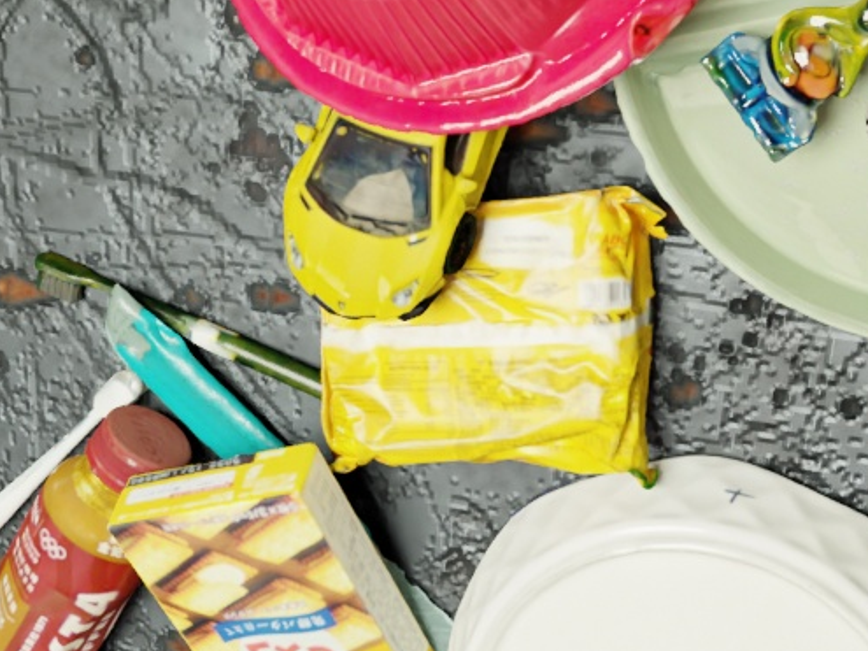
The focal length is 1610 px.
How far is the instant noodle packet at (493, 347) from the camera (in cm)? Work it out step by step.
Edge pixels: (320, 329), (652, 329)
True span ≈ 12.2 cm
Span in pixels = 652 − 320 = 332 px
Distance = focal length × true span / span in pixels = 1610 × 12.2 / 332 = 59.2 cm
